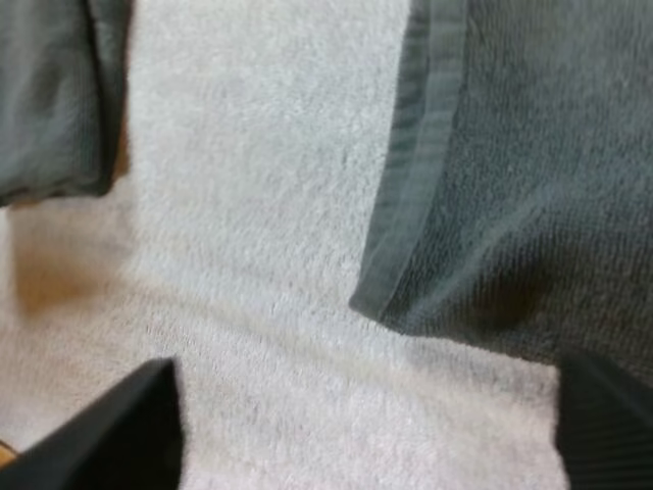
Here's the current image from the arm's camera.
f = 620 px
- Find the distance between the spot at (491, 403) and the camera.
- The depth is 25.9 centimeters.
- Camera-to-spot at (475, 333) range?
- 23.4 centimeters or so.
- between the spot at (618, 231) and the spot at (461, 439) which is further from camera
- I think the spot at (461, 439).
